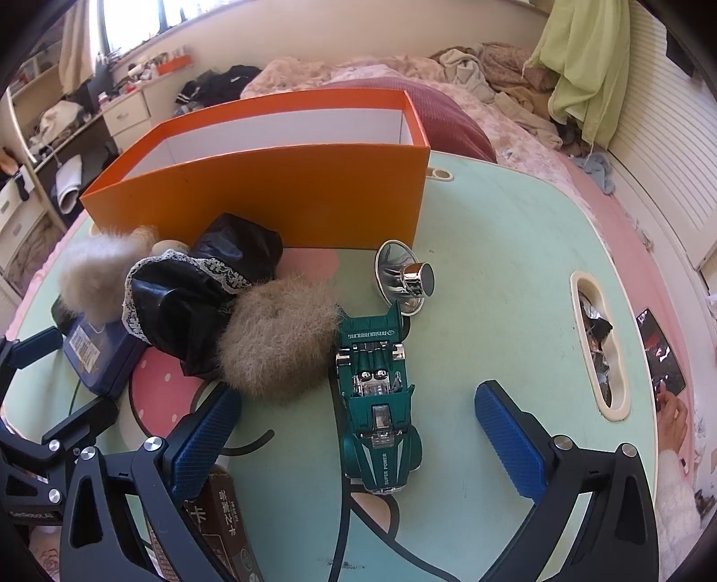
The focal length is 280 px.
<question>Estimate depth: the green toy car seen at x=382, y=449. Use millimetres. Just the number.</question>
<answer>88</answer>
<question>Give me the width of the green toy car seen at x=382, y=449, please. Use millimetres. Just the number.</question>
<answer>24</answer>
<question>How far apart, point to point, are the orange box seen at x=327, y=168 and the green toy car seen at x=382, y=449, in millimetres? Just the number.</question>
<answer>126</answer>
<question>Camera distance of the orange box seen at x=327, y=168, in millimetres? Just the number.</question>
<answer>126</answer>
